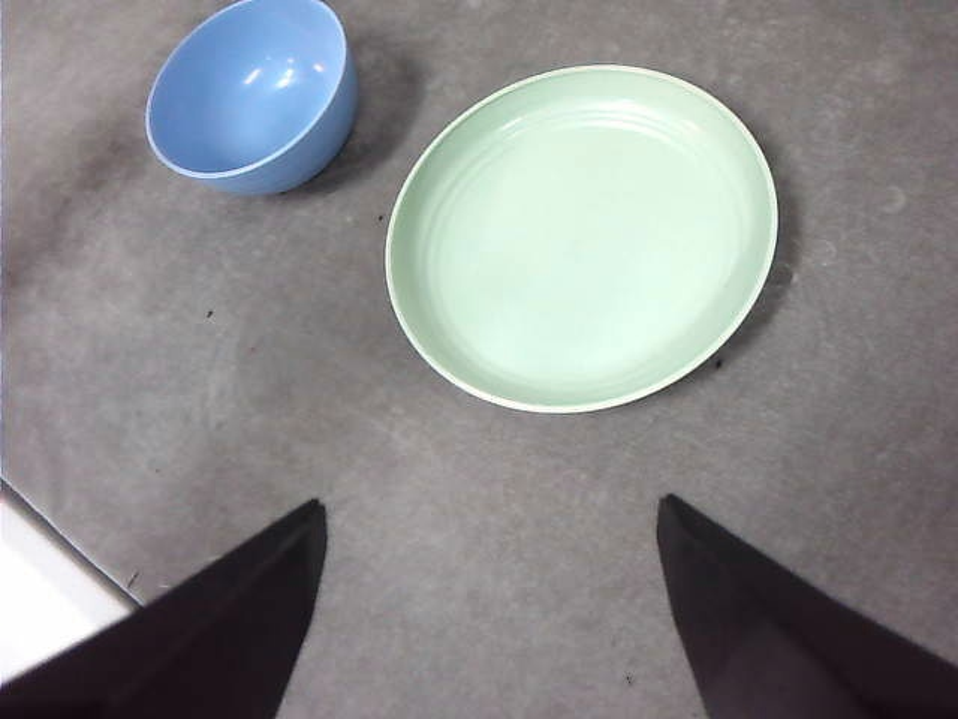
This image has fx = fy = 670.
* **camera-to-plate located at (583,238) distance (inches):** 14
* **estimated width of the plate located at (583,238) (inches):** 8
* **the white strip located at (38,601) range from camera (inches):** 15
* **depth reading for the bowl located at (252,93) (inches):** 18
